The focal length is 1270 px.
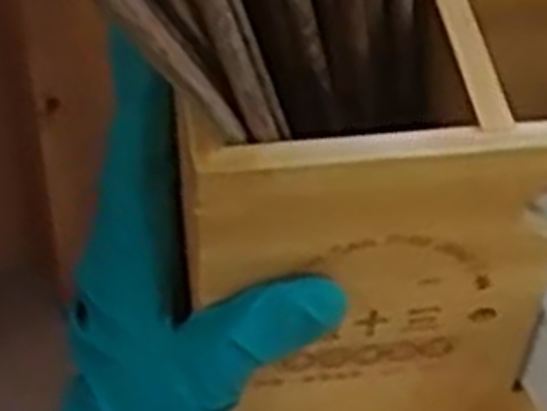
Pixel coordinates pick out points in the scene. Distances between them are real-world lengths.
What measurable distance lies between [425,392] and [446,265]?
67 mm

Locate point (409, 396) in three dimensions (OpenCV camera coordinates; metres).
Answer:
(0.047, 0.065, 0.435)

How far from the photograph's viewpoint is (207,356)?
1.250 ft

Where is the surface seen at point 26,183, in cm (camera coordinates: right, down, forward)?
(-24.4, -2.1, 124.9)

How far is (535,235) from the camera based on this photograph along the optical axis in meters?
0.383

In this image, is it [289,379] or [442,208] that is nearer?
[442,208]

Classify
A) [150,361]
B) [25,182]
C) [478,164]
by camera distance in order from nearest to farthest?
[478,164], [150,361], [25,182]

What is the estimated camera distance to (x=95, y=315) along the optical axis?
41.9 cm

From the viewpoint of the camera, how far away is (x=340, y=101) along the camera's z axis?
39.2 cm

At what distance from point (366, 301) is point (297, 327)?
0.031m

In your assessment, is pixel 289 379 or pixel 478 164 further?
pixel 289 379

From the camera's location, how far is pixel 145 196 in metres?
0.407

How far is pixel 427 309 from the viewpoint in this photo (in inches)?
15.73

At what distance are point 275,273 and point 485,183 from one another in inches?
2.58

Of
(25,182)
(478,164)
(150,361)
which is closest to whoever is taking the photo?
(478,164)

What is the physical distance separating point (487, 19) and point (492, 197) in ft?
0.237

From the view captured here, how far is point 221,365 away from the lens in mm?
380

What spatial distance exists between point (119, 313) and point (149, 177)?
0.150 feet

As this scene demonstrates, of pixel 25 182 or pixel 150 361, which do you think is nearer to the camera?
pixel 150 361

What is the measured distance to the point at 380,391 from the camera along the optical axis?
43.0 centimetres

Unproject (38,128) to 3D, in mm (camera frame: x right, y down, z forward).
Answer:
(-216, -71, 1165)

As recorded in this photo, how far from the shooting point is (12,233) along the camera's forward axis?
1.317 metres

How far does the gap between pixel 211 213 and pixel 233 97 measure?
3.4 centimetres
